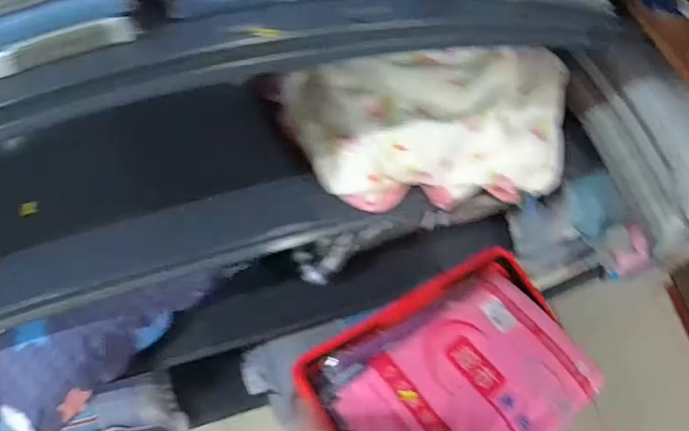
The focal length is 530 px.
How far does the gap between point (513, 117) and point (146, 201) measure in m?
0.551

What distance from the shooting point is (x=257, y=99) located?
83.7cm

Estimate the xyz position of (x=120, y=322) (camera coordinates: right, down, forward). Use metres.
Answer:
(-0.343, 0.162, 0.754)

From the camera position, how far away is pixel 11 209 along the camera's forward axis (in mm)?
623

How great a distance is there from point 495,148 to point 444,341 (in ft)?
0.945

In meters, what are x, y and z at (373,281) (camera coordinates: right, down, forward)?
(0.062, 0.135, 1.115)

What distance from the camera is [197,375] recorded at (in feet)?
3.676

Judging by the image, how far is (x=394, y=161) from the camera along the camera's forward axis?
2.318 ft

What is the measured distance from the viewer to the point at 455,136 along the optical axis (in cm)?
71.9

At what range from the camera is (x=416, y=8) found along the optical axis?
0.514 metres

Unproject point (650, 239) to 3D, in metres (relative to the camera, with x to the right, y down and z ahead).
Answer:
(0.568, 0.008, 0.861)

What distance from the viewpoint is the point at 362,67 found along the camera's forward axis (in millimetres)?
731

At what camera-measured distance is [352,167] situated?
27.37 inches

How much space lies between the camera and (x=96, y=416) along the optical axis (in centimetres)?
101.0

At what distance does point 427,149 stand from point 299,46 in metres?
0.290
